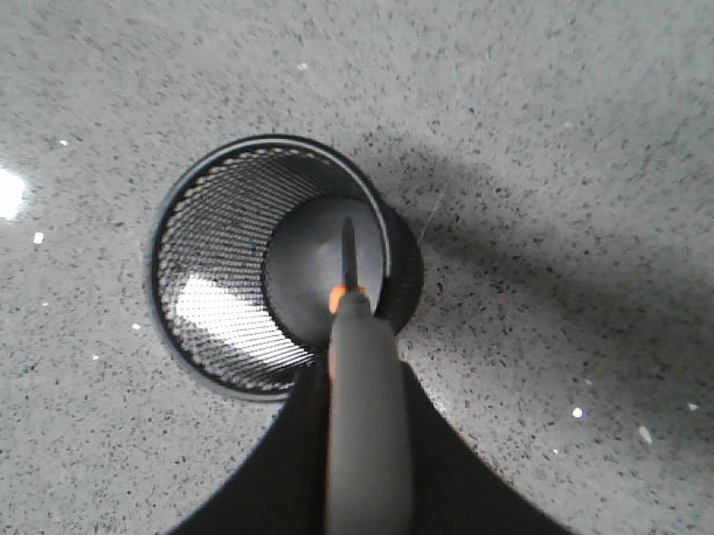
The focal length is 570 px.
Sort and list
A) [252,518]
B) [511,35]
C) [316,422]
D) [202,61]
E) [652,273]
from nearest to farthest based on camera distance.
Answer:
[252,518] → [316,422] → [652,273] → [511,35] → [202,61]

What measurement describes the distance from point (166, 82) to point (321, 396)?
0.26m

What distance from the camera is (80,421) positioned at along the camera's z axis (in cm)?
30.9

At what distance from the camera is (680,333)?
0.25 m

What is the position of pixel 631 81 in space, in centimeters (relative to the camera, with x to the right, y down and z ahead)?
(12.6, -8.5, 26.2)

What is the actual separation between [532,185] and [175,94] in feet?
0.63

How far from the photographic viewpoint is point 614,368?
0.839 feet

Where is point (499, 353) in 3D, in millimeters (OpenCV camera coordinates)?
(66, 40, 266)

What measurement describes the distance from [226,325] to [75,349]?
128 mm

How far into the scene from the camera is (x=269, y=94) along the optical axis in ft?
0.98

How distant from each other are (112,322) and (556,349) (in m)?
0.23

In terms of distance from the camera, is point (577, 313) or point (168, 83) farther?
point (168, 83)

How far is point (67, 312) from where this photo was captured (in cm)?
31.5

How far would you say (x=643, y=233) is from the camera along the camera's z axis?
25.7cm

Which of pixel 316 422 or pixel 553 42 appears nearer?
pixel 316 422

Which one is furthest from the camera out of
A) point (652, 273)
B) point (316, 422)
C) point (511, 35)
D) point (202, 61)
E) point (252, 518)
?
point (202, 61)

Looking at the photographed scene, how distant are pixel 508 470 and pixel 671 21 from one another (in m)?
0.22

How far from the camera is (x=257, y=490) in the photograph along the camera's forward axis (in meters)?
0.07

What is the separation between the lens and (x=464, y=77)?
0.28 m

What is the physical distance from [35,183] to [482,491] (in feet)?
1.08

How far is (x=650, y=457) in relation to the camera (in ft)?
0.82

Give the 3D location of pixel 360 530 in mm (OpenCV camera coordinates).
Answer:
(0, 30, 65)

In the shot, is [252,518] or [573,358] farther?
[573,358]
